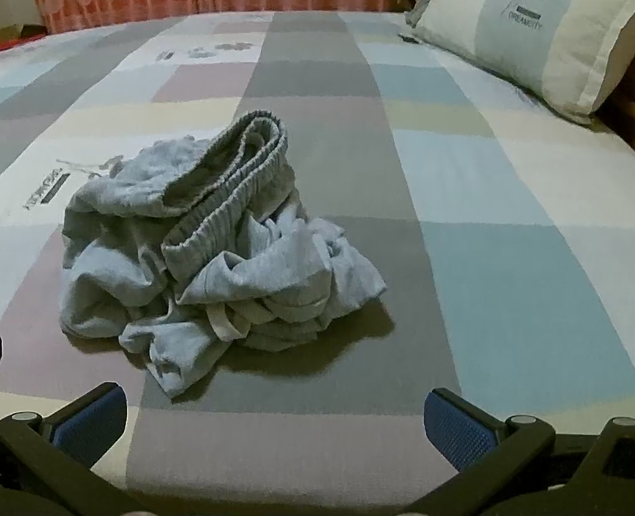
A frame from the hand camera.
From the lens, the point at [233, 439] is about 11.8 inches away.
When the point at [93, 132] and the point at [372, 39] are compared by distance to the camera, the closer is the point at [93, 132].
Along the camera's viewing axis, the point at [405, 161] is 23.6 inches out.
